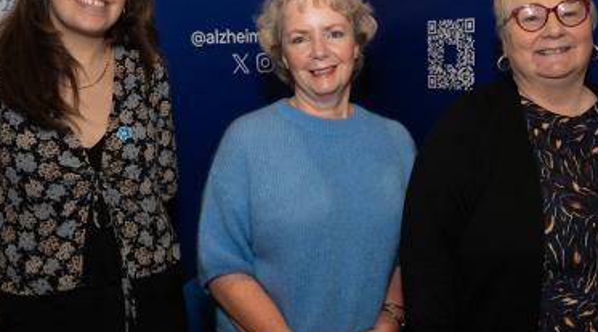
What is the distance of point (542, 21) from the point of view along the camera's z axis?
1449mm

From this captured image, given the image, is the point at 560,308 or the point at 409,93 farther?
the point at 409,93

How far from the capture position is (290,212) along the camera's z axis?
59.4 inches

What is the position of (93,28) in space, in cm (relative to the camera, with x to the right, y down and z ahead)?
(-47, -32, 156)

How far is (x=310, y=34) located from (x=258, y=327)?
70cm

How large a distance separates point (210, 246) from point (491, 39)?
1268mm

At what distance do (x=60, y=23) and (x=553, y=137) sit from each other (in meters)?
1.16

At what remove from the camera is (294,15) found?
5.26ft

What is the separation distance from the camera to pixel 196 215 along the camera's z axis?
8.57 ft

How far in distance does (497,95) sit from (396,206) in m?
0.35

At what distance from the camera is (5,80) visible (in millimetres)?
1477

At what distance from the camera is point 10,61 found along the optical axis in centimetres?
150

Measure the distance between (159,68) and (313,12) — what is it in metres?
0.43

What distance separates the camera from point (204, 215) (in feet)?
5.23

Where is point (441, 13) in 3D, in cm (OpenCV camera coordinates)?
(54, -58, 247)

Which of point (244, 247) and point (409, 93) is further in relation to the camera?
point (409, 93)

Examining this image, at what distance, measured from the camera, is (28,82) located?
4.86 ft

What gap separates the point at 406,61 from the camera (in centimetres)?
271

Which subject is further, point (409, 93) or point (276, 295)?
point (409, 93)

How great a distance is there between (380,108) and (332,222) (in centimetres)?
146

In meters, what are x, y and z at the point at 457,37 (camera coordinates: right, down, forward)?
(0.58, -0.47, 2.41)
